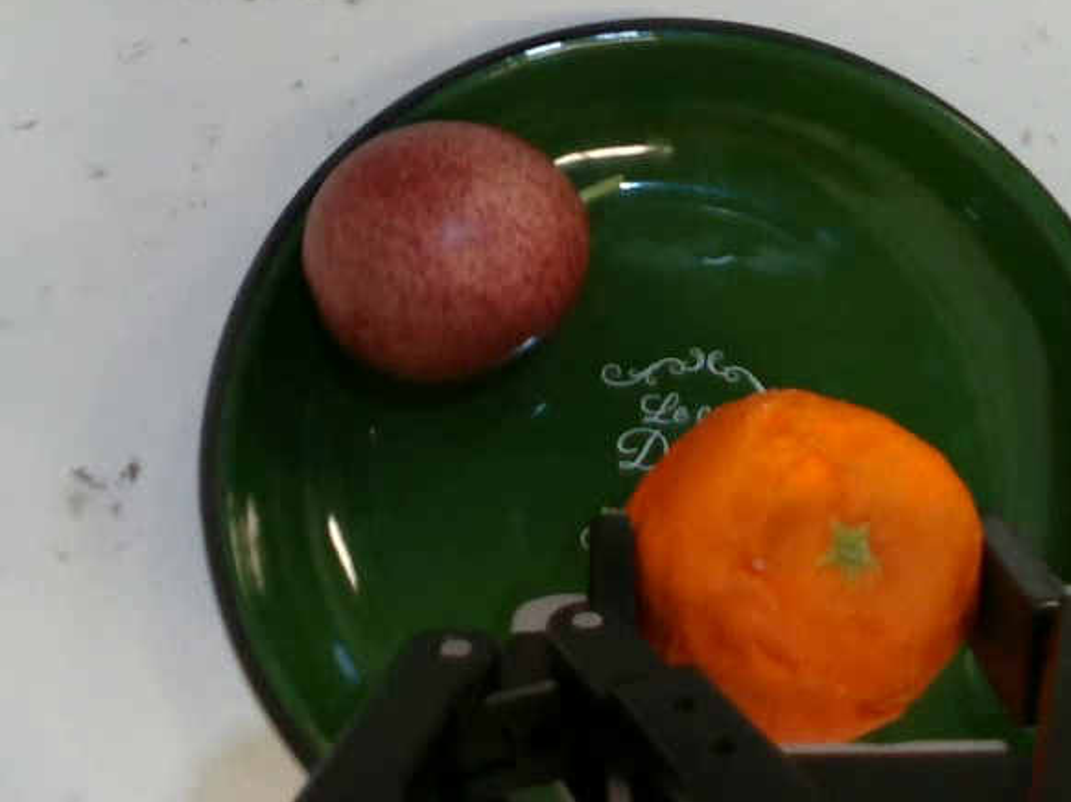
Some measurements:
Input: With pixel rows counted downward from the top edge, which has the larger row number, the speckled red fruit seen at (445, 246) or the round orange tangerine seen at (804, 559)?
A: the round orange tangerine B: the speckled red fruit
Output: A
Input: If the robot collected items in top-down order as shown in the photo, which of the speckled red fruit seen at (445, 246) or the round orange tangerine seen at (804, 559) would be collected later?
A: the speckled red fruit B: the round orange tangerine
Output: B
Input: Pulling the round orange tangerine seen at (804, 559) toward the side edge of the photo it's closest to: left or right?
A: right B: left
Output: A
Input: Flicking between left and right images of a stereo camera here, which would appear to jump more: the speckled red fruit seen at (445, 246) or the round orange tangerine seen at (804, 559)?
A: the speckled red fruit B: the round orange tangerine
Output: B
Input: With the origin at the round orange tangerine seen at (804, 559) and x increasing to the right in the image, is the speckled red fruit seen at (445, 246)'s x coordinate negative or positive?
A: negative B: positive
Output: A
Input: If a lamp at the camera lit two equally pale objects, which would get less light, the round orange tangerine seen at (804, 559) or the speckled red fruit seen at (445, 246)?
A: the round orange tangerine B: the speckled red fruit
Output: B
